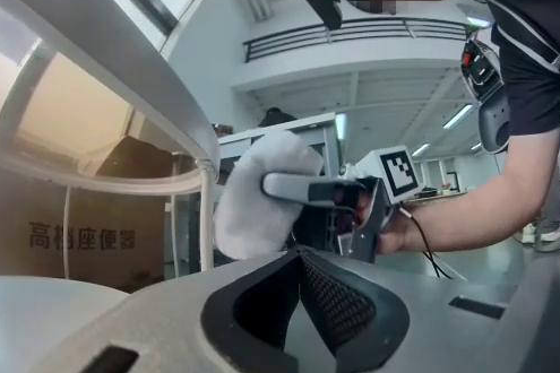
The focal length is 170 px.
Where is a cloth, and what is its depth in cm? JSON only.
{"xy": [253, 225], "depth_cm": 17.6}
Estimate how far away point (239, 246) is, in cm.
16.9
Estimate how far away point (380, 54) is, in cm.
209.4
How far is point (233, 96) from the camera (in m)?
2.61
